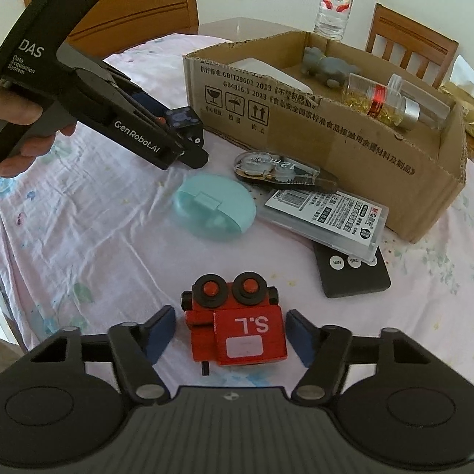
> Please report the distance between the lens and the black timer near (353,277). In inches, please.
6.6 in.
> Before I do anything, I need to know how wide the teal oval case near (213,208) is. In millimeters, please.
Around 59 mm across.
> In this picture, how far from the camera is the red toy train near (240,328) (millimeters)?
Roughly 131 mm.
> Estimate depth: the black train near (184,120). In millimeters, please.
Estimated at 221 mm.
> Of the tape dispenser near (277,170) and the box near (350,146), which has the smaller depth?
The box is nearer.
